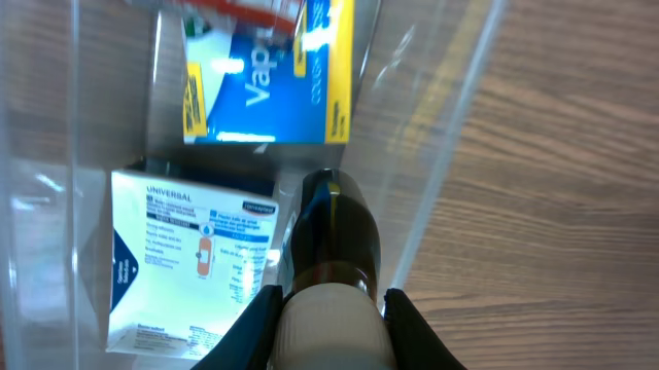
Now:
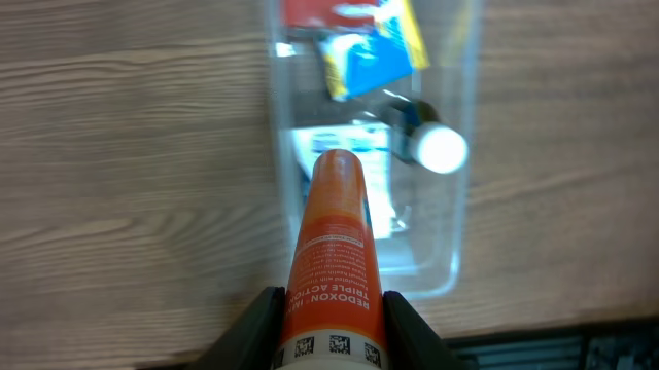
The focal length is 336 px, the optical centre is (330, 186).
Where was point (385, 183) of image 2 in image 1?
[252, 289]
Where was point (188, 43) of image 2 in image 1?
out of view
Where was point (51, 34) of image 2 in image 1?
out of view
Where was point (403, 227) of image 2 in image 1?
hidden
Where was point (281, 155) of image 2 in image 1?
[102, 192]
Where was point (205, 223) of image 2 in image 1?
out of view
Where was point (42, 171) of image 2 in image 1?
out of view
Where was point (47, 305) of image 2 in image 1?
out of view
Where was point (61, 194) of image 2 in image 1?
out of view
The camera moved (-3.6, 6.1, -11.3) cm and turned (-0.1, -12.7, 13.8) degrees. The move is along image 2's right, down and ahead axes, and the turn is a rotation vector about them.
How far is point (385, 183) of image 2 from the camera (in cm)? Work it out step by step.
In image 1: (252, 289)
Lens distortion: small
Without the rotation = (252, 289) rotated by (0.1, 12.7, -13.8) degrees = (353, 293)
Shift in y = 293 − 183 = 110 px
Pixels from centre = 293 − 186 = 107 px
Depth = (focal length × move down − pixels from centre × move ahead) ÷ shift = (336 × 6.1 − 107 × (-11.3)) ÷ 110 = (2049.6 − (-1209.1)) ÷ 110 = 3258.7 ÷ 110 = 29.6 cm
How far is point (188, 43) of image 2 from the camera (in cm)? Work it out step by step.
In image 1: out of view, so can't triangulate
Estimated depth ≈ 29.7 cm
